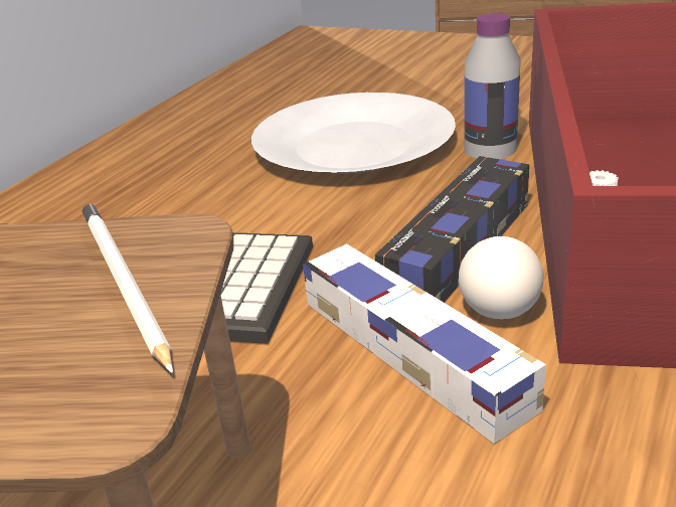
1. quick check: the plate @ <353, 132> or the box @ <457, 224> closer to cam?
The nearer one is the box.
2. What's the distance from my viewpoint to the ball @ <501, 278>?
Somewhere near 494 mm.
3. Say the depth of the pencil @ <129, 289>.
310 mm.
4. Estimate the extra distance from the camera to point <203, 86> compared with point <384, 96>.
Just about 154 mm.
